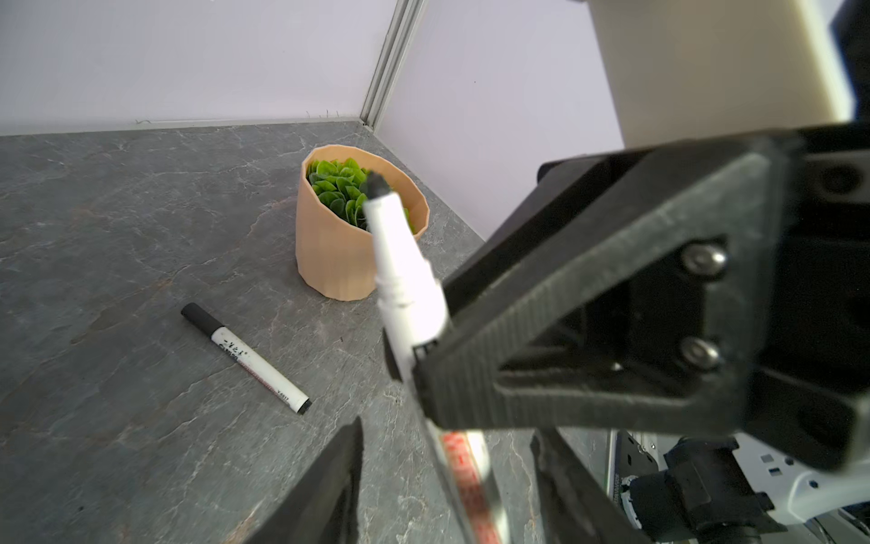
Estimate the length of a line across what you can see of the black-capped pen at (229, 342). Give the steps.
Real size ≈ 13.7 cm
Opposite edges: (185, 305), (307, 409)
Size in the image = √((307 - 185)² + (409 - 305)²) = 160 px
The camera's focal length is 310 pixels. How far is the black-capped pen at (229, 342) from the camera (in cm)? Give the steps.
Depth = focal length · real size / size in the image = 310 · 13.7 / 160 = 26.5 cm
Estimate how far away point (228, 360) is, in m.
0.269
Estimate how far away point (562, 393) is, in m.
0.066
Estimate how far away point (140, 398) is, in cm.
22.6
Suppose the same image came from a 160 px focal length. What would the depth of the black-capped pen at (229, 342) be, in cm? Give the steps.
Depth = focal length · real size / size in the image = 160 · 13.7 / 160 = 13.7 cm
